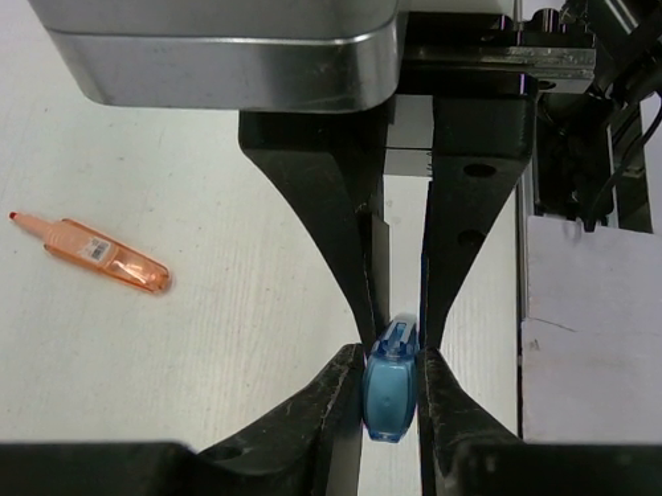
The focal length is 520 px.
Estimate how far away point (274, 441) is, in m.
0.081
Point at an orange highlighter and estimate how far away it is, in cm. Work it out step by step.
Pixel: (106, 254)
Edges: (81, 268), (97, 231)
Apparent span = √((97 − 81)² + (268 − 231)²) = 40 px
True span ≈ 2.7 cm
Distance from the camera = focal length × true span / apparent span = 520 × 2.7 / 40 = 35.1 cm
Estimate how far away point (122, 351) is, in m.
0.353
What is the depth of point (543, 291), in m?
0.422
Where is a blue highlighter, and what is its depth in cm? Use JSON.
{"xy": [391, 400], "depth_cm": 12.7}
